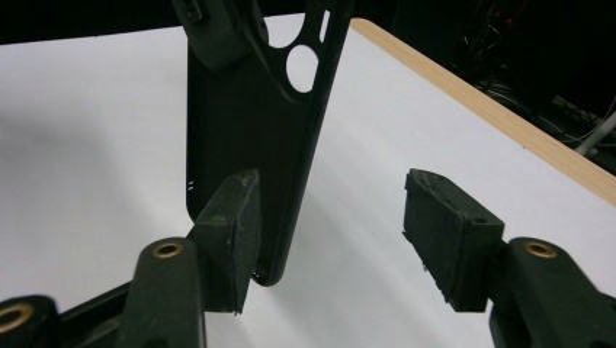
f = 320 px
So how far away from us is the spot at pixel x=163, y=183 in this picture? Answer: It's about 10.4 in away.
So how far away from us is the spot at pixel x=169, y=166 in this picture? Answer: It's about 10.9 in away.
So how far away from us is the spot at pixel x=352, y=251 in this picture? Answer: It's about 9.6 in away.
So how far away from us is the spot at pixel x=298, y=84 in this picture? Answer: It's about 15.5 in away.
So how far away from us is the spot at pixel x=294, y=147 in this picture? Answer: It's about 5.0 in away.
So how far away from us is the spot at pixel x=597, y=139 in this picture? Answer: It's about 52.0 in away.
